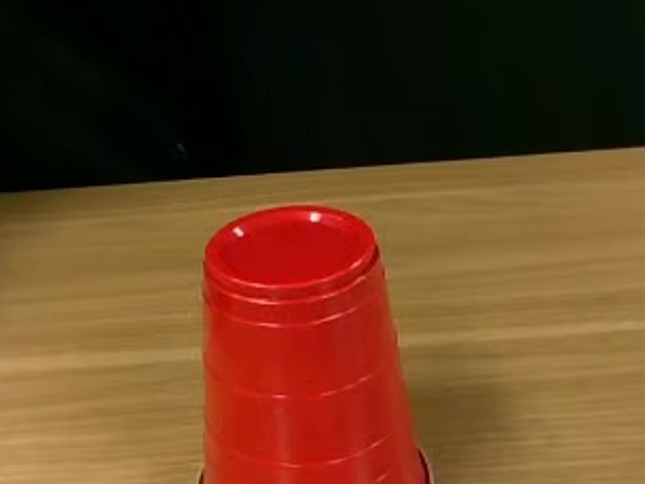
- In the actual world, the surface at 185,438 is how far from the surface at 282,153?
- Best guess: 458 millimeters.
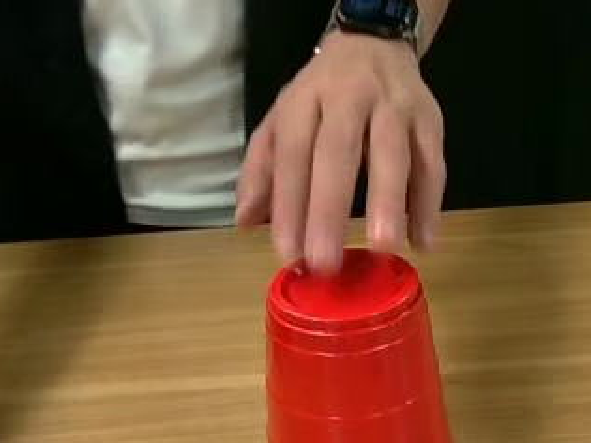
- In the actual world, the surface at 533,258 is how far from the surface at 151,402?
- Best guess: 290 millimeters.
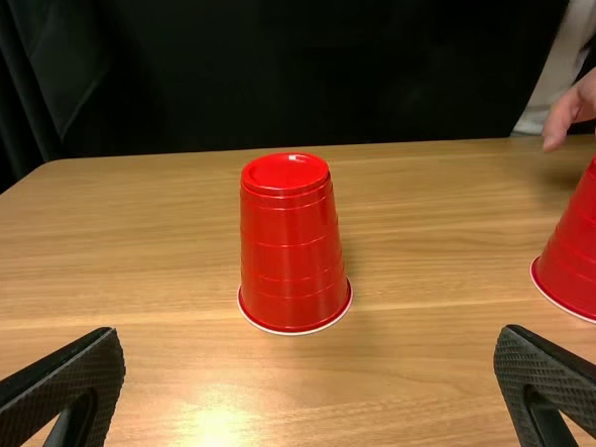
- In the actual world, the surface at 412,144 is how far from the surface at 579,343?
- Best guess: 384 millimeters.
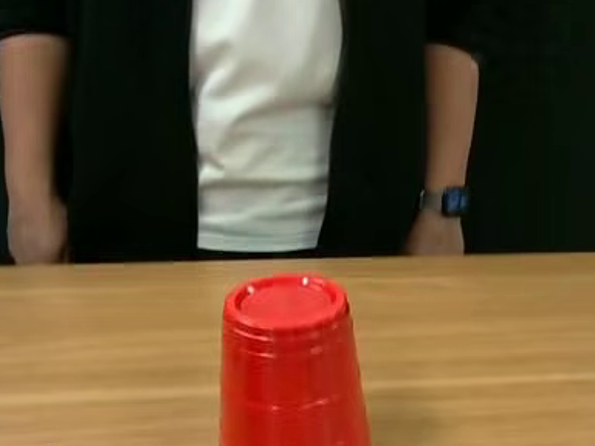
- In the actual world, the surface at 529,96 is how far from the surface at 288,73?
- Best guess: 375 millimeters.
